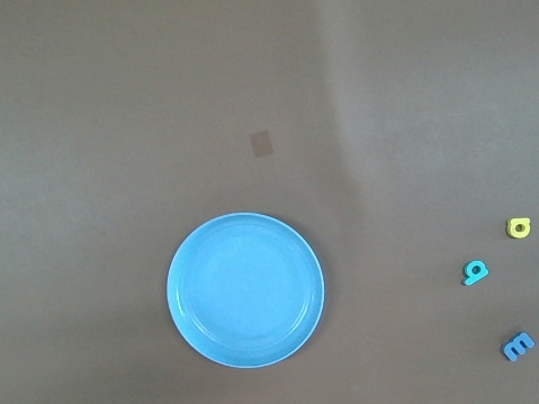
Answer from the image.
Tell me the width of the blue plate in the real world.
7.7 in.
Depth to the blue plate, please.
22.3 in.
